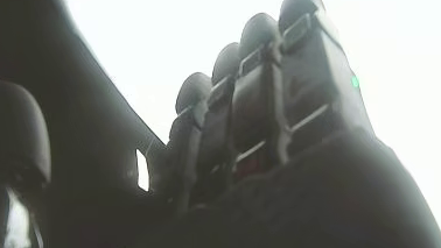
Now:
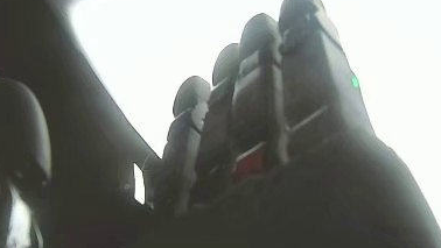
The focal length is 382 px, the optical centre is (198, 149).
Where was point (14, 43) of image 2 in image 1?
[11, 29]
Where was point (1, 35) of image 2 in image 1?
out of view
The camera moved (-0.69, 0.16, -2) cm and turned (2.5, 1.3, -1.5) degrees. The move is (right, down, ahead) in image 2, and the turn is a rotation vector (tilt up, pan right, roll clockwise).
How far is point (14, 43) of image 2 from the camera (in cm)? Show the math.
In image 1: (11, 29)
Lens distortion: small
With the camera's turn undone = (11, 29) rotated by (-2.5, -1.3, 1.5) degrees = (6, 41)
Shift in x = 6 - 14 = -8 px, too small to triangulate
Depth by eye: about 74.8 cm
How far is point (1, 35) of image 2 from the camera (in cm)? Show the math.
In image 1: out of view, so can't triangulate
Depth by eye: about 74.1 cm
